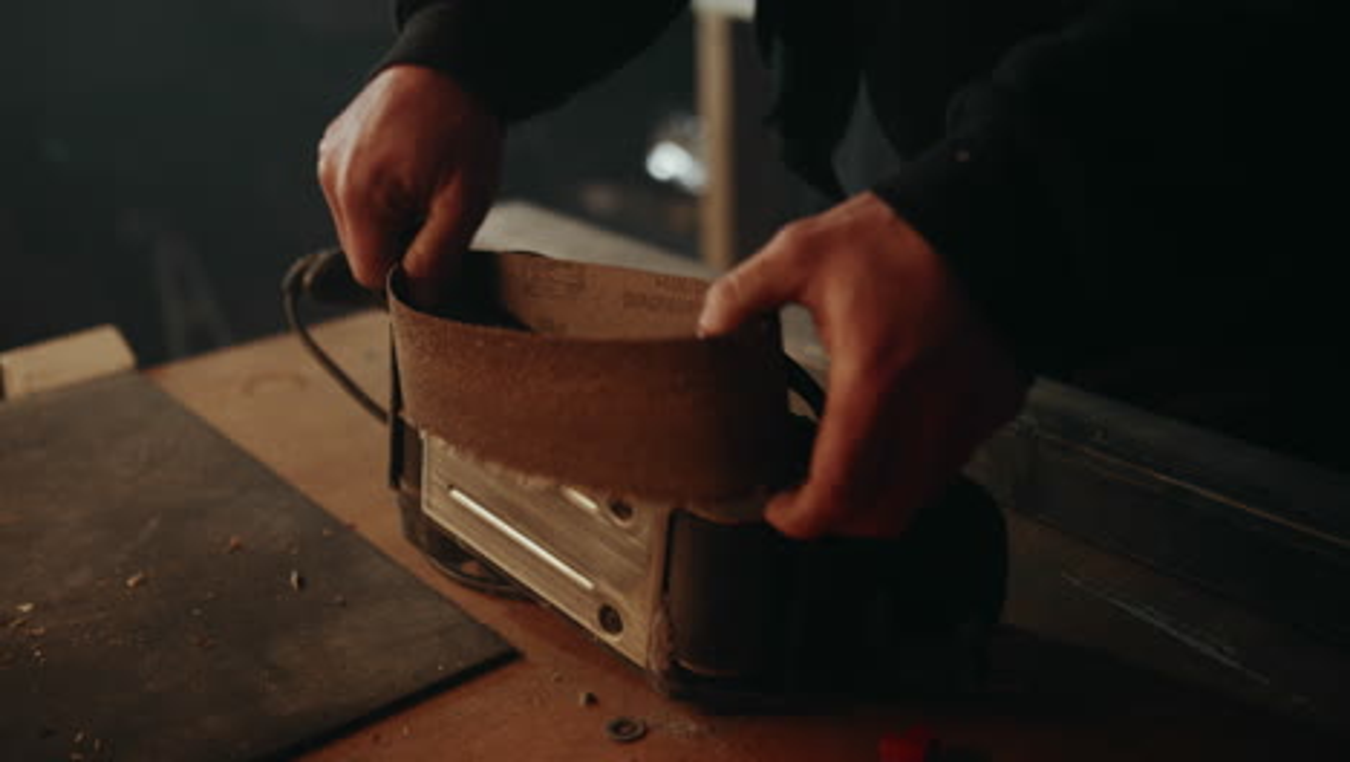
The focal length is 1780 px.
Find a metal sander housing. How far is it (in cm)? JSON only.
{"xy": [667, 541], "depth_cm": 81.9}
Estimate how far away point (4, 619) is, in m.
0.948
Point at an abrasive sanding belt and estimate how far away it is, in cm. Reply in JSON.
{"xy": [595, 379], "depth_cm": 75.5}
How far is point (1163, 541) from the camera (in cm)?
96.8
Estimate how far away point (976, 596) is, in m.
0.837
